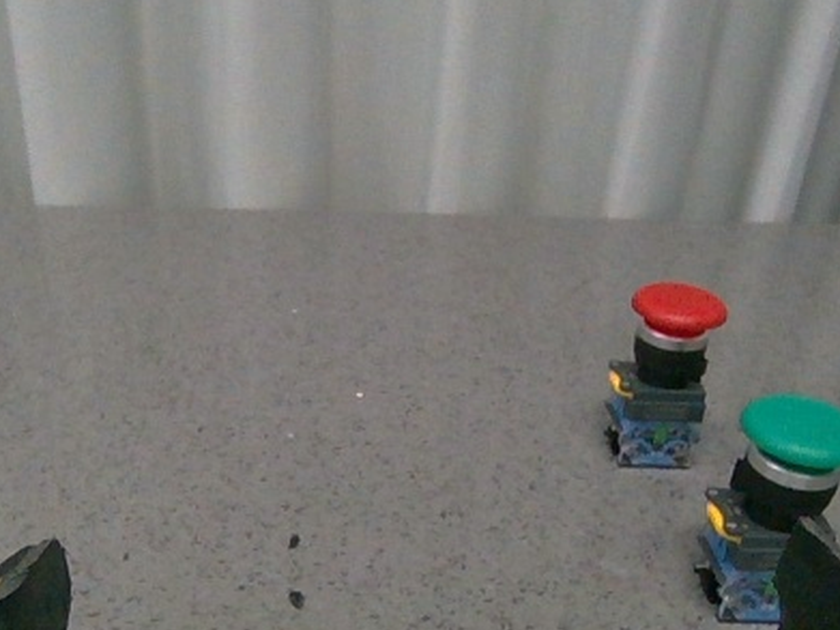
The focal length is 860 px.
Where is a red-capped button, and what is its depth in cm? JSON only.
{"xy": [682, 306], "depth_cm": 35.3}
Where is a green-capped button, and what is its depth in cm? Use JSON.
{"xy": [802, 433], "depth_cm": 27.2}
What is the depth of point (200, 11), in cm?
63.4
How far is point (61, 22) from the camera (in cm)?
63.3
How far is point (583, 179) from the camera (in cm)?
68.3
